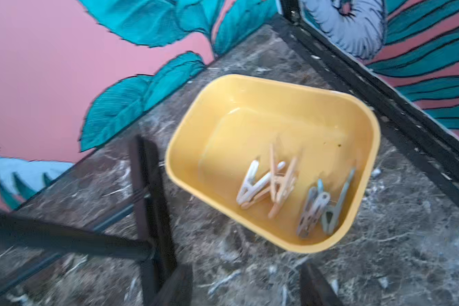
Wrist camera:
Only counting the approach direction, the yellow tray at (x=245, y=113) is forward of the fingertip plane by 11 in.
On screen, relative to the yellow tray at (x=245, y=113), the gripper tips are lower.
